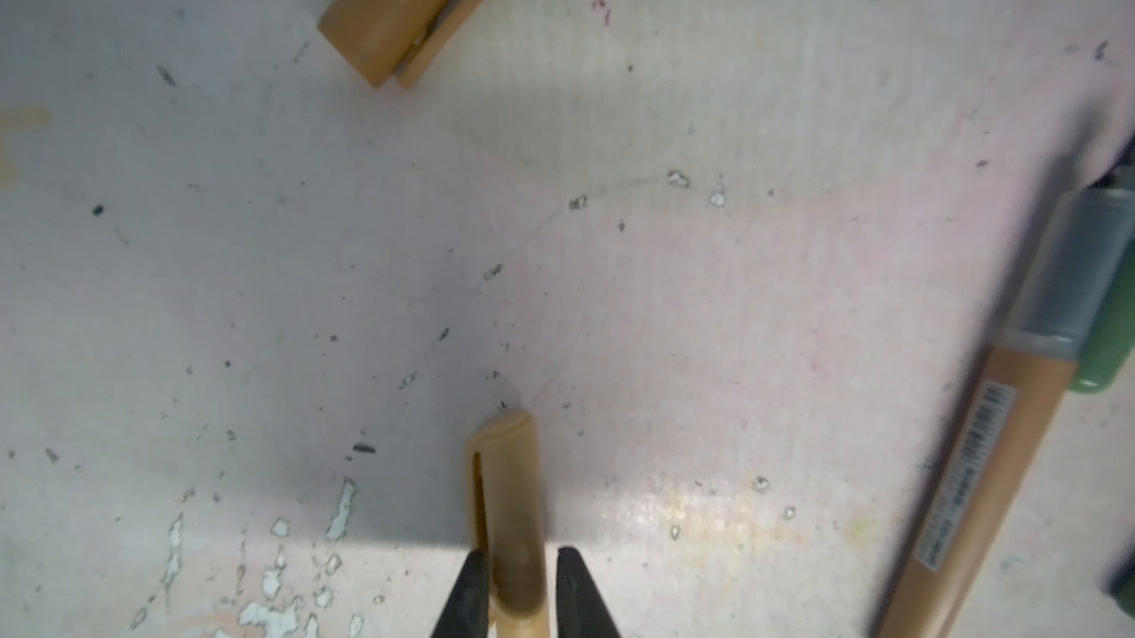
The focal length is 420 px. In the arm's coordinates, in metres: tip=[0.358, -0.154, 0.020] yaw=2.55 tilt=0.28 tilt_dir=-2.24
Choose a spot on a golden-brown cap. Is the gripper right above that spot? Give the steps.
Golden-brown cap: at (506, 479)
Spot straight below the gripper: (522, 555)
Error right in the image ~ -0.004 m
Error up in the image ~ 0.018 m
Image right, in the arm's axes = (cos(yaw), sin(yaw)) = (cos(2.55), sin(2.55)) = (-0.830, 0.558)
Image up, in the arm's axes = (-sin(yaw), cos(yaw)) = (-0.558, -0.830)
Move = error right * image right + error up * image up = -0.004 * (-0.830, 0.558) + 0.018 * (-0.558, -0.830) = (-0.007, -0.017) m
Goal = tip + move = (0.358, -0.154) + (-0.007, -0.017) = (0.351, -0.171) m
Length of the move = sqrt((-0.007)**2 + (-0.017)**2) = 0.018 m
Lined up (within 0.02 m)? 0.018 < 0.02, so yes
